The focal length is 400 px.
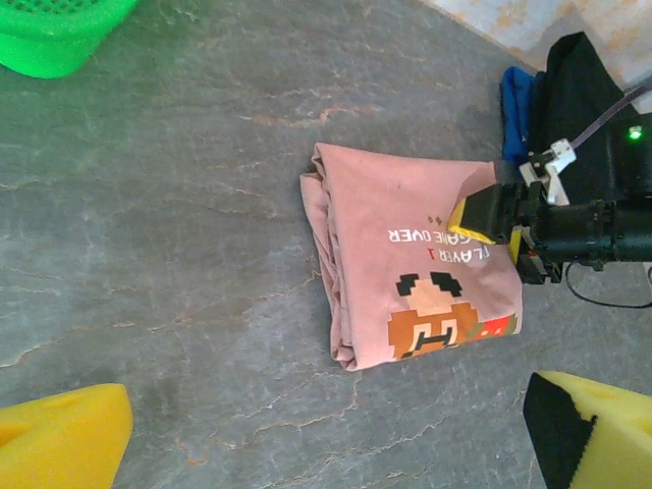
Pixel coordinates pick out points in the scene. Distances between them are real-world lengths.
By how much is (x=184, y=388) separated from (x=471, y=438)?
0.29 metres

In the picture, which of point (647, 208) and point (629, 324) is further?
point (629, 324)

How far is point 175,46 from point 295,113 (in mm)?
130

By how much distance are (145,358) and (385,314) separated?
197 mm

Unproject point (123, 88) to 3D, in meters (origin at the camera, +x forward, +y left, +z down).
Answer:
(0.341, 0.169, -0.135)

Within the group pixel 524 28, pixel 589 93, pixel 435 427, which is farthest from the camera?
pixel 524 28

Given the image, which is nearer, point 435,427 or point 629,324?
point 435,427

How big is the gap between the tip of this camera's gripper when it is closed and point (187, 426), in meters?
0.24

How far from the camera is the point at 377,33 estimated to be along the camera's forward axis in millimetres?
532

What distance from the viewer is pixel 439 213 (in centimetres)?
44.0

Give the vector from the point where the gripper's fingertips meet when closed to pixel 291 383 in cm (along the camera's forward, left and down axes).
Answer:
(24.2, 2.6, 8.1)

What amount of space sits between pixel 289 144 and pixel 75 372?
270 mm

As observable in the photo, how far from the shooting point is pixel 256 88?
16.06 inches

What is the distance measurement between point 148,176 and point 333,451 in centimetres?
27.6

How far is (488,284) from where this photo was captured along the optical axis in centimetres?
43.3

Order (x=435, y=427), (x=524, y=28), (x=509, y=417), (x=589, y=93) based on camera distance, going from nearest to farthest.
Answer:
(x=435, y=427), (x=509, y=417), (x=589, y=93), (x=524, y=28)

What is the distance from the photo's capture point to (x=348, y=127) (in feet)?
1.49

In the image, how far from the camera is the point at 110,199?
0.31m

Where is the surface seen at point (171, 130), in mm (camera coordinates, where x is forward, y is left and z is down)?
(350, 131, -101)

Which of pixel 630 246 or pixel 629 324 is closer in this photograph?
pixel 630 246

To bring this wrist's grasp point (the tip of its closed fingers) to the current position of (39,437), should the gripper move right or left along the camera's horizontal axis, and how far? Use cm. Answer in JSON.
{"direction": "left", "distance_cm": 4.9}

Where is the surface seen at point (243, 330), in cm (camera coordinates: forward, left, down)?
(32.9, 6.3, 7.0)

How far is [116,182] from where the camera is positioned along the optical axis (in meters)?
0.32

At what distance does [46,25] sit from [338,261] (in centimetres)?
26.0

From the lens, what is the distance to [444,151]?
20.72 inches

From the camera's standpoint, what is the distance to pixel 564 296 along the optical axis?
560 millimetres

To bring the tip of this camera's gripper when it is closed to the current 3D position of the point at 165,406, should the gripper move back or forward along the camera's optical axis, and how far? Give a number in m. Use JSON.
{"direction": "forward", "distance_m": 0.192}
